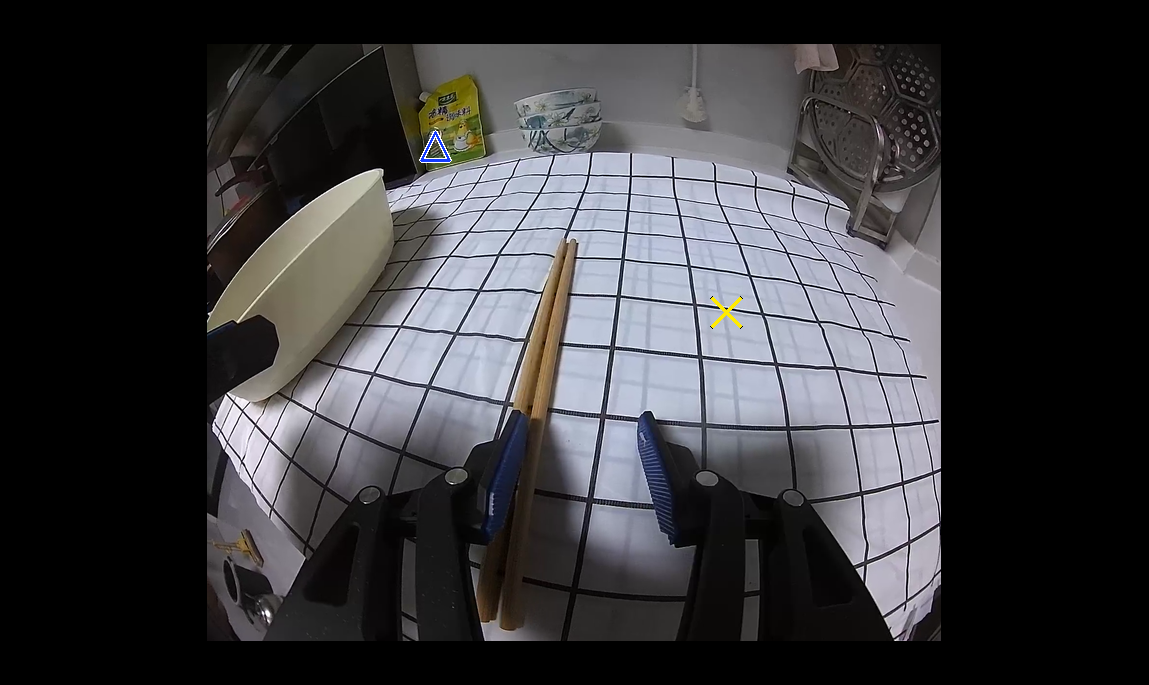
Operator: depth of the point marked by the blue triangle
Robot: ~42.3 cm
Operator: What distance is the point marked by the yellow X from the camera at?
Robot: ~16.5 cm
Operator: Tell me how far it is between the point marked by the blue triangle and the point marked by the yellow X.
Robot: ~55.6 cm
